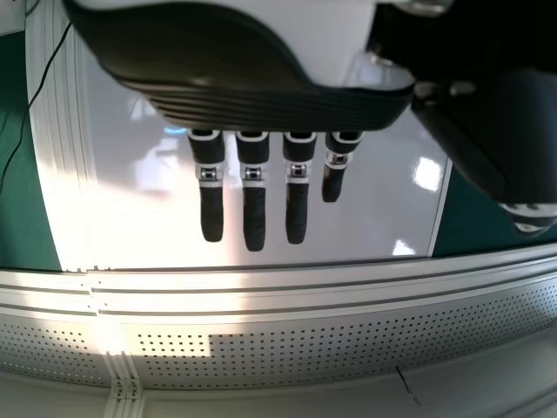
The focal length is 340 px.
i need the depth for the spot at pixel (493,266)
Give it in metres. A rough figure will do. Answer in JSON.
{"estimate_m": 0.66}
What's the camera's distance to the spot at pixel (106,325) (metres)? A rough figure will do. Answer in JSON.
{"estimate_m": 0.58}
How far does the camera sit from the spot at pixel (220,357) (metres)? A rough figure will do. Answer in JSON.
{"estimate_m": 0.64}
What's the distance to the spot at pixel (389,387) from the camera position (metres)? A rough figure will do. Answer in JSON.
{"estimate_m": 0.70}
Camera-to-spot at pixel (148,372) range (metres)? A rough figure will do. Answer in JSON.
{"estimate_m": 0.64}
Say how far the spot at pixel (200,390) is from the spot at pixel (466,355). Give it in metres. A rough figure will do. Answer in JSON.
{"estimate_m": 0.68}
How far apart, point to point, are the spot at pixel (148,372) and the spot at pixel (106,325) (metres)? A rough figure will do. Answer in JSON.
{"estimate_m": 0.15}
